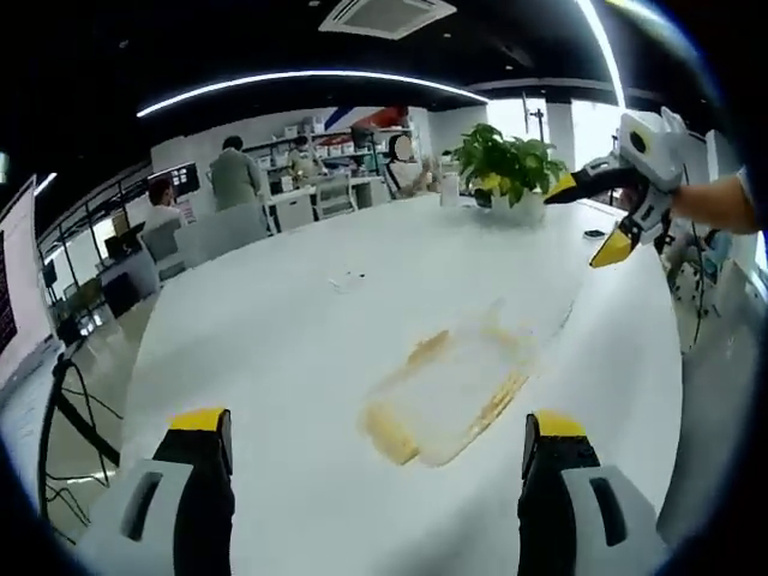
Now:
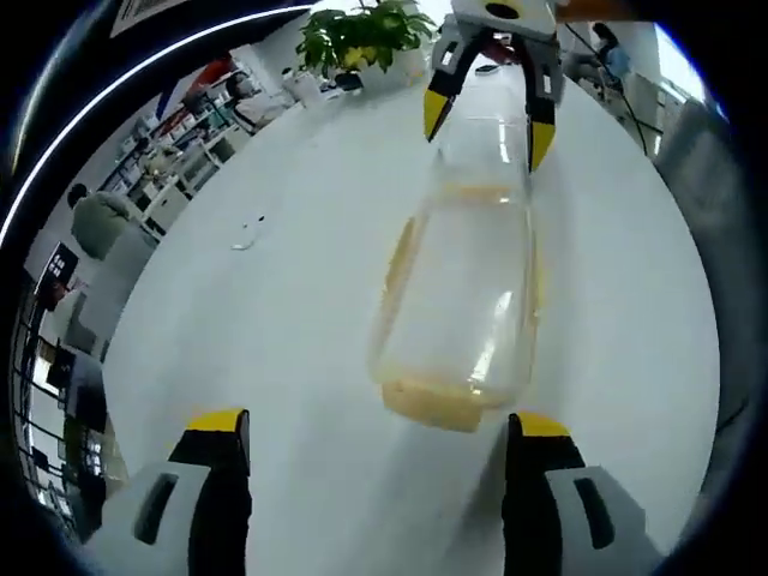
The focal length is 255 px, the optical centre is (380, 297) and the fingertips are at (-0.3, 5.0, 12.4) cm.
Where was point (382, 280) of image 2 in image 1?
[407, 355]
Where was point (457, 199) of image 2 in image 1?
[486, 335]
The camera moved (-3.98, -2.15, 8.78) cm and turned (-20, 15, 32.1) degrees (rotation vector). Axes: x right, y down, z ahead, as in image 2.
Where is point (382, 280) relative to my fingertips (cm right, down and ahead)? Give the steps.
Same point in image 1: (407, 355)
Lens distortion: too large to triangulate
Estimated depth ≈ 20.7 cm
Right of the camera = (x - centre x) * depth / focal length = (382 - 380) * 20.7 / 255 = 0.2 cm
Down from the camera = (y - centre y) * depth / focal length = (280 - 297) * 20.7 / 255 = -1.4 cm
From the fingertips = (right, down, depth) - fingertips = (0.2, -1.4, 20.7) - (-0.3, 5.0, 12.4) = (0.5, -6.4, 8.3) cm
Would the fingertips close on that exact spot? no
